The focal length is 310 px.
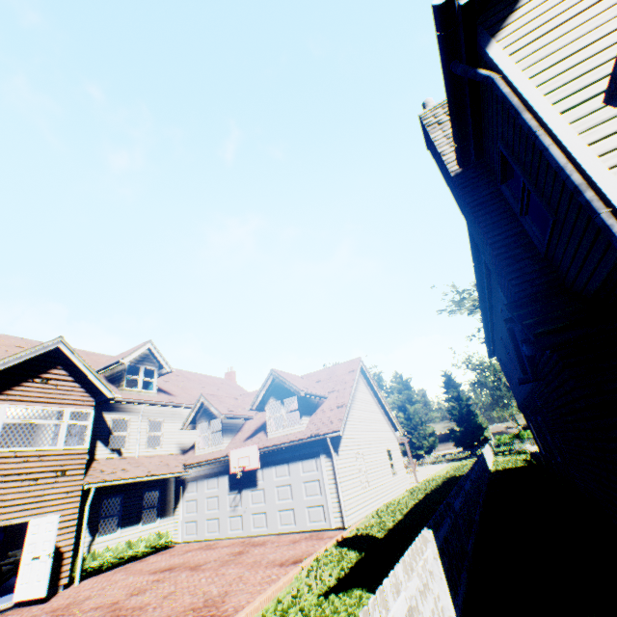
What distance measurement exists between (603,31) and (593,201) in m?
2.03

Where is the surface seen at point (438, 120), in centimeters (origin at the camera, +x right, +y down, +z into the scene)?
(273, -396, 648)

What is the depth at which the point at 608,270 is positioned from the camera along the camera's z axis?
3.19 metres

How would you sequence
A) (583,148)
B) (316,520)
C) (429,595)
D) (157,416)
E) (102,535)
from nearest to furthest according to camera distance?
(583,148)
(429,595)
(316,520)
(102,535)
(157,416)

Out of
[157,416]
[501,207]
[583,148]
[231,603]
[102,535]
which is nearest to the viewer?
[583,148]

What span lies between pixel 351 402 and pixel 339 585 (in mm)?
10337

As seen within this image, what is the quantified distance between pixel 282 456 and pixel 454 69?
1468cm

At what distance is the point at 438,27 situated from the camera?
12.6 feet

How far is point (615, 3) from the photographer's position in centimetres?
326

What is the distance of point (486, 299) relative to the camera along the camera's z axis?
1187cm

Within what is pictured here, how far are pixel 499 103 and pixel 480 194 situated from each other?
1628 mm

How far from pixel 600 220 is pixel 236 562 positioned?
1300cm

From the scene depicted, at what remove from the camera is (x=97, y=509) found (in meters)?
13.6

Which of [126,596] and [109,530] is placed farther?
[109,530]

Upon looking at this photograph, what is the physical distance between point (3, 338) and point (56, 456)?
879cm

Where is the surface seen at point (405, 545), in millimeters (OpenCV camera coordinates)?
(2584, 6311, 8227)

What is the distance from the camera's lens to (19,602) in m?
10.0

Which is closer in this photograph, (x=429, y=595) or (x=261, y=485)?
(x=429, y=595)

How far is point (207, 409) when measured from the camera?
58.6ft

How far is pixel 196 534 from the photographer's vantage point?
1535 centimetres

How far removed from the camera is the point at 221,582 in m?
8.63

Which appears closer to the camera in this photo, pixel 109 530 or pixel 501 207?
pixel 501 207

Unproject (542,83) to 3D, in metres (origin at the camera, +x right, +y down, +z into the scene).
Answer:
(2.56, -2.46, 3.37)
